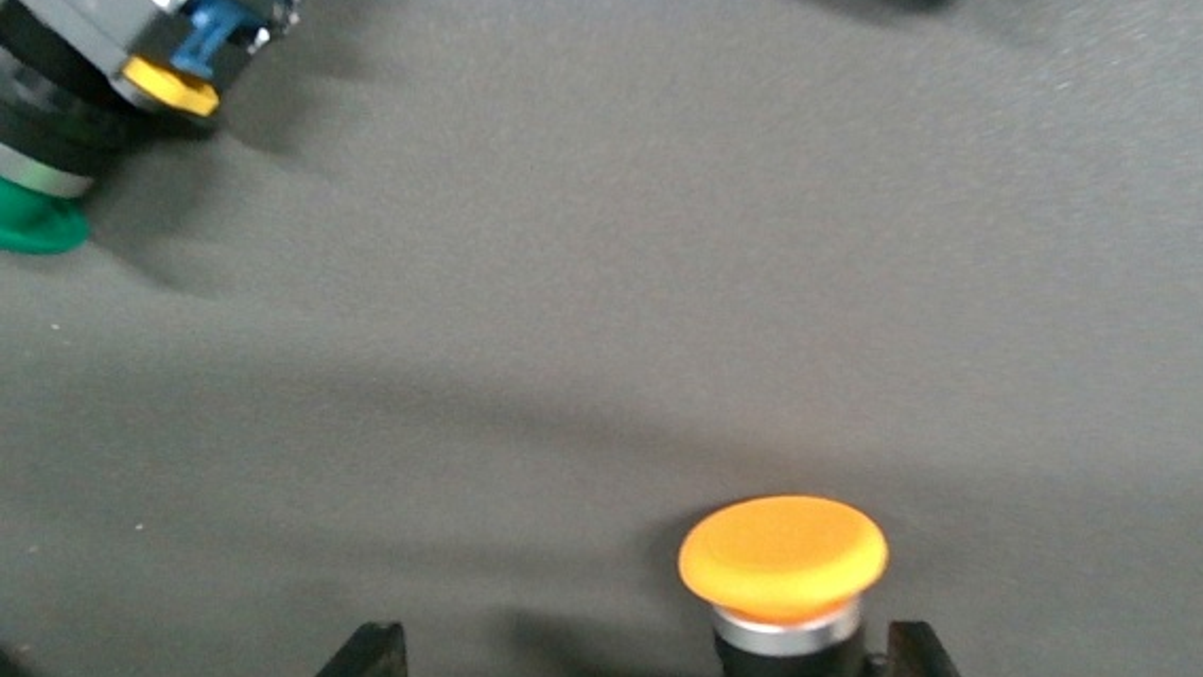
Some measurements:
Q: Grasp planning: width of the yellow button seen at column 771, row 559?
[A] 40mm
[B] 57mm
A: A
